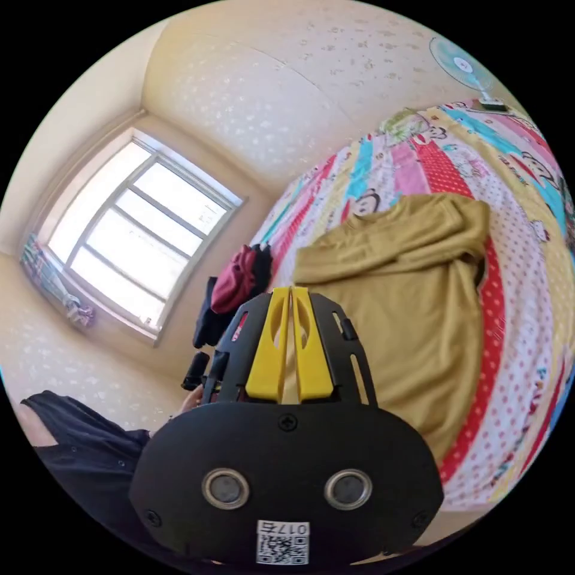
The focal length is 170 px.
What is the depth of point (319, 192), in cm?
84.4
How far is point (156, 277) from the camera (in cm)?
147.2
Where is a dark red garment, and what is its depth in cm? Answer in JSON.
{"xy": [234, 284], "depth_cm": 64.1}
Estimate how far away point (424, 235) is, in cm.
25.2
